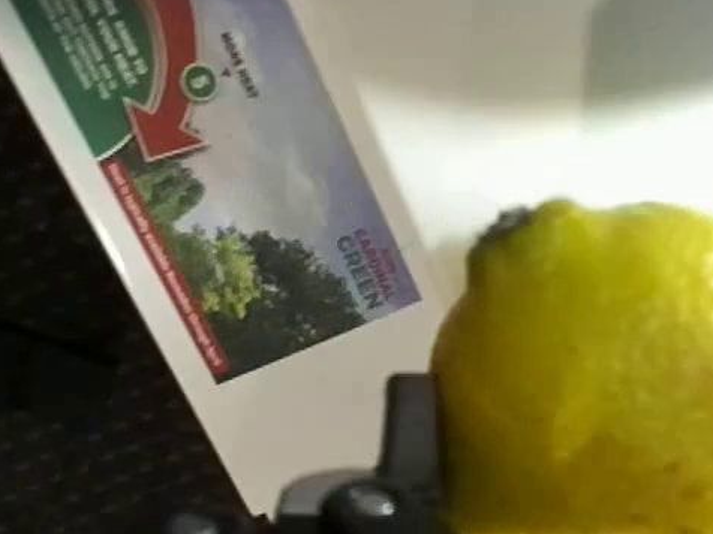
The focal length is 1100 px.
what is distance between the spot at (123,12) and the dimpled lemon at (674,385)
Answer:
250 mm
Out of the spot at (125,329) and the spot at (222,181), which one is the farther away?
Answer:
the spot at (125,329)
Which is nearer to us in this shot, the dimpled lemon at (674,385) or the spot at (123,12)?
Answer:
the dimpled lemon at (674,385)
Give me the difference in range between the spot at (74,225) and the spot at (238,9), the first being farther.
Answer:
691 mm
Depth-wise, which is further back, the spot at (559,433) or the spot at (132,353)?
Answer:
the spot at (132,353)
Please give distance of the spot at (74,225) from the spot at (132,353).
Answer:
131 mm
